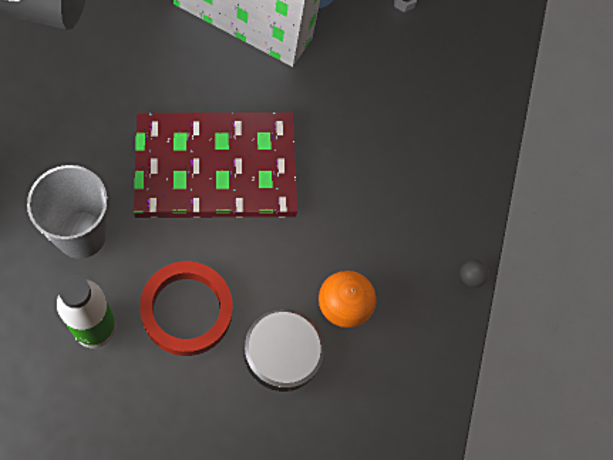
* **the book at x=215, y=165 distance to camera (centimetres):** 93.8
* **the can at x=283, y=351 z distance from camera (centimetres):** 85.2
* **the point at x=286, y=194 distance from lens (centimetres):** 93.6
